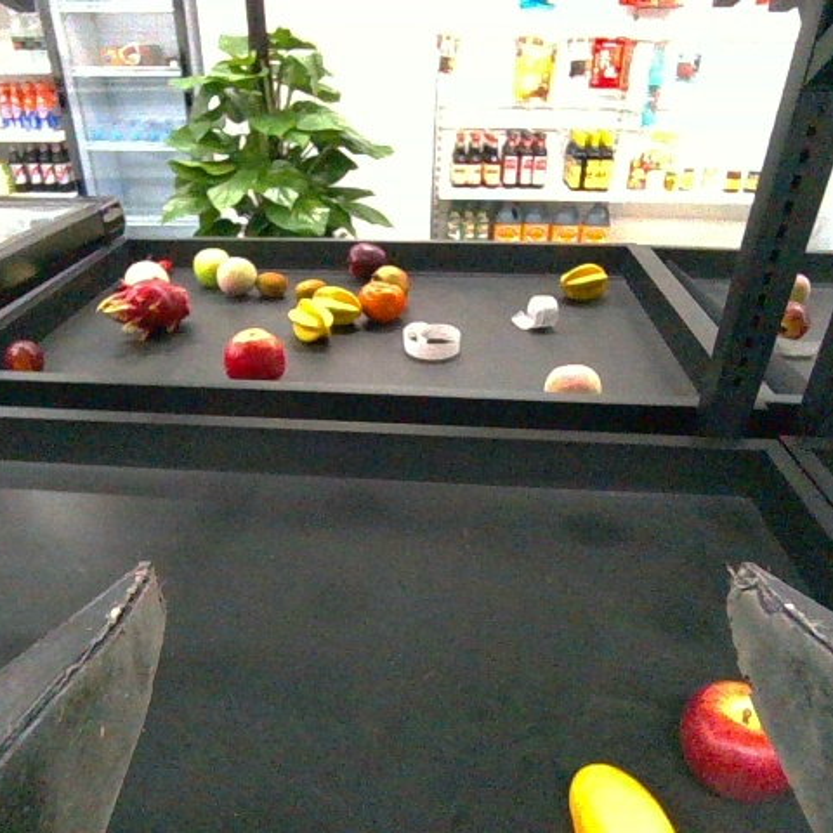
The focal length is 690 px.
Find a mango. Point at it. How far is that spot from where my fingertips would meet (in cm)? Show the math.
Where the fingertips would meet: pixel (427, 580), depth ≈ 10.0 cm
Mango: pixel (620, 802), depth ≈ 46.5 cm
Ahead = object depth - fingertip depth = 46.5 - 10.0 = 36.5 cm
Right of the fingertips ≈ 16.0 cm
Down from the fingertips ≈ 23.4 cm
Total distance = sqrt(ahead^2 + right^2 + down^2) = sqrt(36.5^2 + 16.0^2 + 23.4^2) = 46.2 cm
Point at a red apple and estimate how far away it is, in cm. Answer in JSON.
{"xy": [724, 738], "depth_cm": 49.5}
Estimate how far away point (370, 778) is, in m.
0.529
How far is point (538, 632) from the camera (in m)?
0.652
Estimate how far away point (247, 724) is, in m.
0.570
